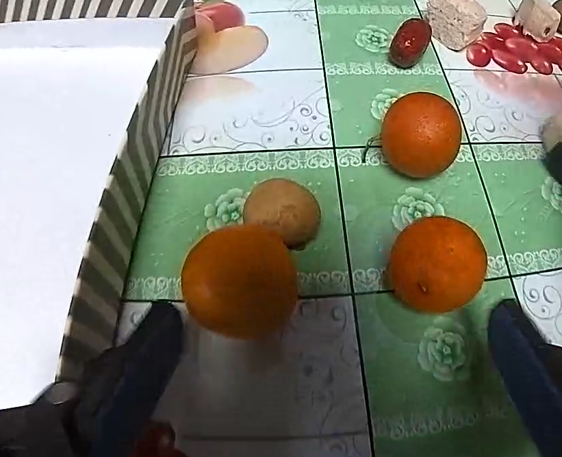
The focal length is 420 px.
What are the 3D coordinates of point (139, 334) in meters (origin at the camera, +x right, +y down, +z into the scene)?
(-0.035, 0.026, 0.097)

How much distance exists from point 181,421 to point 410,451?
7.1 centimetres

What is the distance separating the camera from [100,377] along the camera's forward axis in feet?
0.265

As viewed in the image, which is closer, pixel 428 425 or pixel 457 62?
pixel 428 425

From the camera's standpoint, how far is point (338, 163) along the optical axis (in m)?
0.163

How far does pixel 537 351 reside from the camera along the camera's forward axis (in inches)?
3.10

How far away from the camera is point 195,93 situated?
18.4 centimetres

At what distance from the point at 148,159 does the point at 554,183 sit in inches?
6.56

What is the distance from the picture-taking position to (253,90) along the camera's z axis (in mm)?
182

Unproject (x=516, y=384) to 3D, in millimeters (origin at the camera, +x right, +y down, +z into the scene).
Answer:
(54, 39, 84)

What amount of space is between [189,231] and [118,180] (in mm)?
37

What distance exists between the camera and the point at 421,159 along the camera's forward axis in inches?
5.52

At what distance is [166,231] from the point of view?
6.03 inches

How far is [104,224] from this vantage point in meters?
0.117

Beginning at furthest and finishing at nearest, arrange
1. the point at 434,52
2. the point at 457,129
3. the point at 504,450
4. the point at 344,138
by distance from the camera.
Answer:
the point at 434,52
the point at 344,138
the point at 457,129
the point at 504,450

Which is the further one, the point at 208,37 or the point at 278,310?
the point at 208,37

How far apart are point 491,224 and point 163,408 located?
13.3 cm

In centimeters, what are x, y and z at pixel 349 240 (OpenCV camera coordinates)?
(2.4, 0.4, 14.7)

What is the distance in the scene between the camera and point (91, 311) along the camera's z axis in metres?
0.111

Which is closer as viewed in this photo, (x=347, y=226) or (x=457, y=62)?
(x=347, y=226)

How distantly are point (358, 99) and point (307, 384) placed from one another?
0.393 ft

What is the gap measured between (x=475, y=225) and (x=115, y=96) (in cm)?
16.6

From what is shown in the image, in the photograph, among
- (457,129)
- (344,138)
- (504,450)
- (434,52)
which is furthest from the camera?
(434,52)
